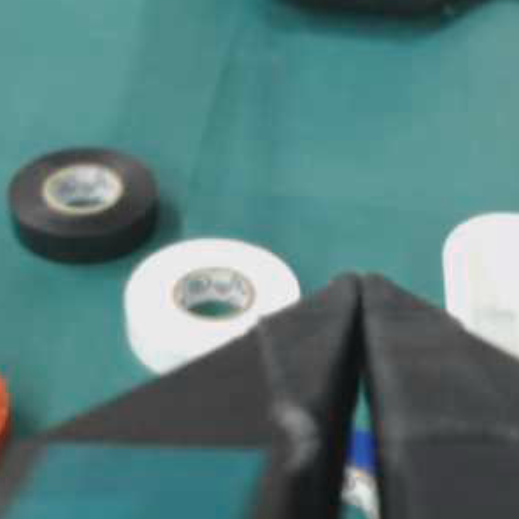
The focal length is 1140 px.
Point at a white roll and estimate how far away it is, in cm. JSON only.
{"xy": [199, 295], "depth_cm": 51.2}
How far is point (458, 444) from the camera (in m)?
0.093
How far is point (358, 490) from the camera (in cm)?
42.9
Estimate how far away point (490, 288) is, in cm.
52.2
